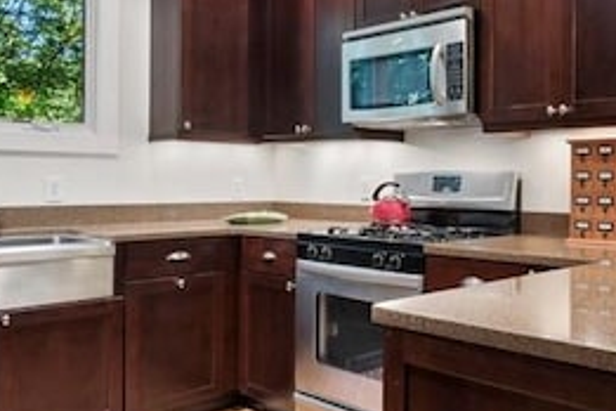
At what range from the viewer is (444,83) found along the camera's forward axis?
8.97ft

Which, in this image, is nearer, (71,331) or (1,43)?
(71,331)

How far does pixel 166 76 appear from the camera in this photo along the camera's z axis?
3.88 m

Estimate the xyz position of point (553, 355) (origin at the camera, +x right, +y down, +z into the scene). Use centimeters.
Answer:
(37, 23, 96)

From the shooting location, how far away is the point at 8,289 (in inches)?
117

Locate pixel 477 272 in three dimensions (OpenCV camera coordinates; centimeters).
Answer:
(61, 24, 233)

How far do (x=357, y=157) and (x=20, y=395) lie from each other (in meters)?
1.89

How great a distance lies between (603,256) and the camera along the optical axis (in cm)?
205

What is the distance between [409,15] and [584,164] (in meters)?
1.09

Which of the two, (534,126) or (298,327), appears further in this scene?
(298,327)

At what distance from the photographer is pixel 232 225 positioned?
371 centimetres

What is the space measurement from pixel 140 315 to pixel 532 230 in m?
1.79

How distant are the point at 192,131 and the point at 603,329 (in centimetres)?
304

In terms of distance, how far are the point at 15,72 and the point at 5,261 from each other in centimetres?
116

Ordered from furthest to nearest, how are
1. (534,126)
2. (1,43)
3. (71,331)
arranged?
(1,43) > (71,331) > (534,126)

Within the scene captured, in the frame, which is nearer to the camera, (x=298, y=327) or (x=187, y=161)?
(x=298, y=327)

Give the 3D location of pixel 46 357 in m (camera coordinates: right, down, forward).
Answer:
(-1.00, 0.61, 3.08)

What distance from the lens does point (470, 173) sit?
308cm

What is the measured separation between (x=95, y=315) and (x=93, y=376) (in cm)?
26

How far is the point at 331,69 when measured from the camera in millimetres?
3546

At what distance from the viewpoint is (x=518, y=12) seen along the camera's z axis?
101 inches

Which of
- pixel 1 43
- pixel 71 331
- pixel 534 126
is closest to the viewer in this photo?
pixel 534 126

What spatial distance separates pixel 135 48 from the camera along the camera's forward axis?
157 inches
